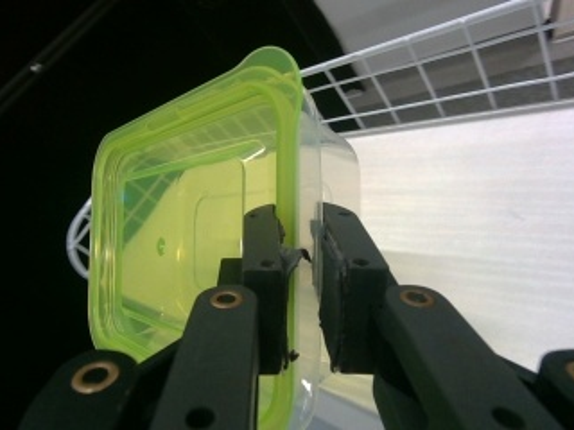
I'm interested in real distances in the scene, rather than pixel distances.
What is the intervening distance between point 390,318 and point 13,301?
119.3 centimetres

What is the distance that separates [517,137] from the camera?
0.588ft

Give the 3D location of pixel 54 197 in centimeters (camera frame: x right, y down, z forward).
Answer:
(-64.4, -4.7, 103.9)

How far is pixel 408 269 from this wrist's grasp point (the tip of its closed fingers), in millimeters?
76

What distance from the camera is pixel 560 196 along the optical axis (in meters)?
0.151

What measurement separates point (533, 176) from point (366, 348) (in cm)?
12.4

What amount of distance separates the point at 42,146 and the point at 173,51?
0.523 metres

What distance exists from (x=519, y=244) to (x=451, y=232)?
2.6 cm

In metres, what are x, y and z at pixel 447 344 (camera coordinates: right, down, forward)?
(0.024, 0.020, 0.060)

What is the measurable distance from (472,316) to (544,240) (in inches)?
1.47

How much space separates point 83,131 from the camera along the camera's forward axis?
3.553 feet

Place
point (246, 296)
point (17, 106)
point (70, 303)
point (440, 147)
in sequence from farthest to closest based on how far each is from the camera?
point (70, 303) → point (17, 106) → point (440, 147) → point (246, 296)

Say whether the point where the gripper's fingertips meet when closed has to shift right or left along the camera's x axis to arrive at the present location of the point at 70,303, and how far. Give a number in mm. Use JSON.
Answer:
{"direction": "left", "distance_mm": 624}

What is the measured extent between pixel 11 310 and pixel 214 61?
1015 millimetres

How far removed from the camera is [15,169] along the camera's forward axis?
970mm

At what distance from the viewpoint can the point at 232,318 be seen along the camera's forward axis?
0.068 metres

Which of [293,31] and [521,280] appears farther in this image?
[293,31]

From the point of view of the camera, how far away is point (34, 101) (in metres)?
0.992

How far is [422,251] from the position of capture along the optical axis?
169 mm

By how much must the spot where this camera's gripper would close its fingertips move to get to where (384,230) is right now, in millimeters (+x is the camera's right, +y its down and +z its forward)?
(44, 1, 76)

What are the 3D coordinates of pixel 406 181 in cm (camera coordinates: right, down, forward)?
(6.0, -1.7, 20.0)

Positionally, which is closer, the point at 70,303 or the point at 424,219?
the point at 424,219

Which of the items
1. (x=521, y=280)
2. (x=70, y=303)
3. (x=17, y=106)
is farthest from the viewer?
(x=70, y=303)

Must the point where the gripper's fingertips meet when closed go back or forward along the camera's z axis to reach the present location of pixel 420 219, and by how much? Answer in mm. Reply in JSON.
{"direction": "forward", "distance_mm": 68}

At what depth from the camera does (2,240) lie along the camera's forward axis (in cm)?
95.7

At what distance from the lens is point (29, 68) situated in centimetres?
97.8

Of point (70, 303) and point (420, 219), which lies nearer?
point (420, 219)
